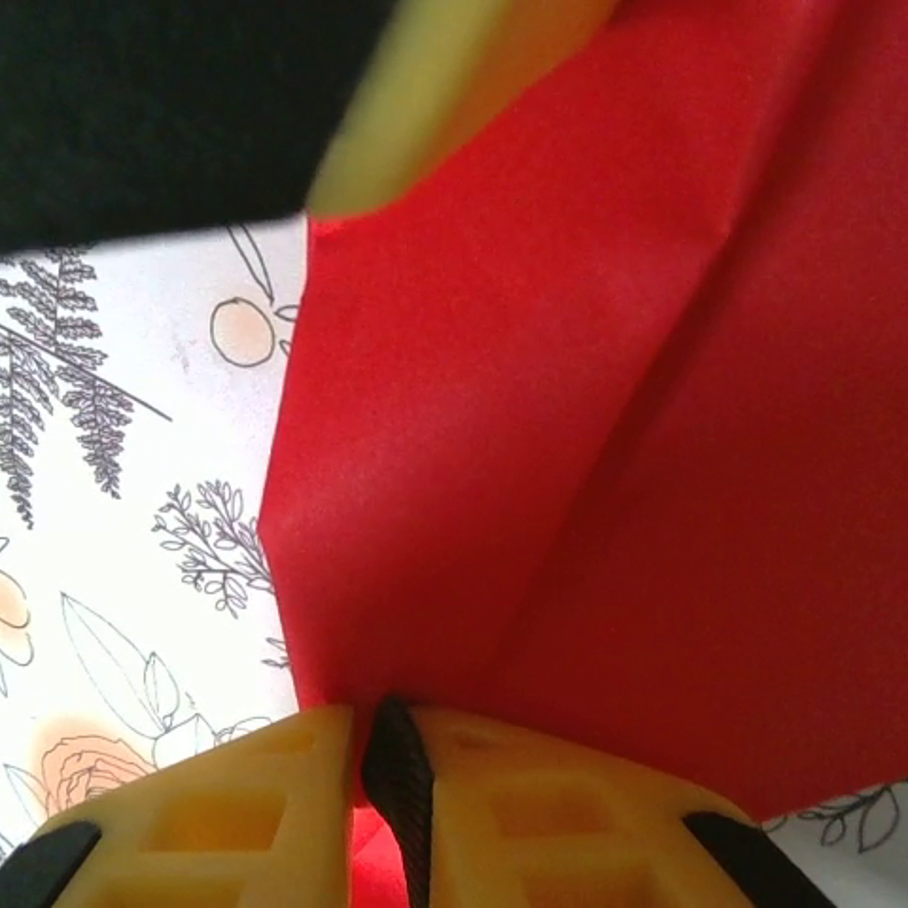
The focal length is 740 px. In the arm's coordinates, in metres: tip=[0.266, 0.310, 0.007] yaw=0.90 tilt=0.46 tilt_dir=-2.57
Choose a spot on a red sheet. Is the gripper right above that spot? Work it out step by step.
Red sheet: at (627, 481)
Where the gripper would land: (391, 734)
Offset right in the picture ~ 0.026 m
Offset up in the picture ~ 0.038 m
Picture right, in the arm's axes = (cos(yaw), sin(yaw)) = (cos(0.90), sin(0.90)) = (0.622, 0.783)
Picture up, in the arm's axes = (-sin(yaw), cos(yaw)) = (-0.783, 0.622)
Move = offset right * picture right + offset up * picture up = 0.026 * (0.622, 0.783) + 0.038 * (-0.783, 0.622) = (-0.014, 0.044) m
New position = tip + move = (0.266, 0.310) + (-0.014, 0.044) = (0.252, 0.354) m
Distance to move = sqrt((-0.014)**2 + 0.044**2) = 0.046 m
Lined up (within 0.02 m)? 0.046 >= 0.02, so no
